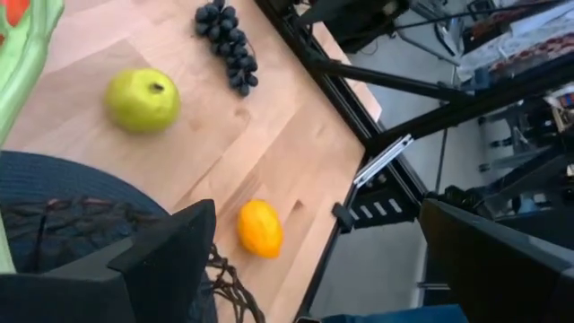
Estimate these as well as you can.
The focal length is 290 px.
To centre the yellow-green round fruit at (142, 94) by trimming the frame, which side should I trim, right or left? right
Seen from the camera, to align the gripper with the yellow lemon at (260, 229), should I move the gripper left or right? left
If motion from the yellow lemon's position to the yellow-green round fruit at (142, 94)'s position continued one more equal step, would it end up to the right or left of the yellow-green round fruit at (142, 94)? left
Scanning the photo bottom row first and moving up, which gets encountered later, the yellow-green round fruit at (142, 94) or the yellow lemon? the yellow-green round fruit
